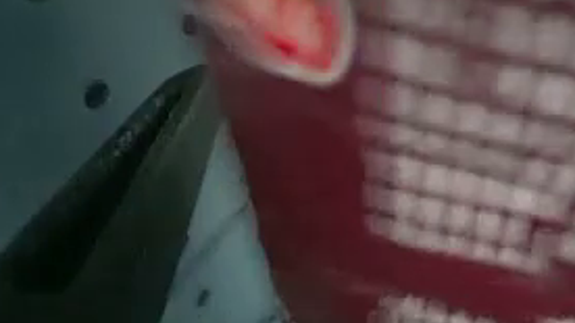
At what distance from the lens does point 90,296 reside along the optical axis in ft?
0.283

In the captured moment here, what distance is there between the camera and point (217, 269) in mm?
181

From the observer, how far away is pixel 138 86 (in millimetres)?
132

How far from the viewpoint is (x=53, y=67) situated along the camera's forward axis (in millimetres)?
116

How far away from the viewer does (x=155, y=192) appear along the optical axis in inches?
4.02

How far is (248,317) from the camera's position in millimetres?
205

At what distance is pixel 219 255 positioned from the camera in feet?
0.586
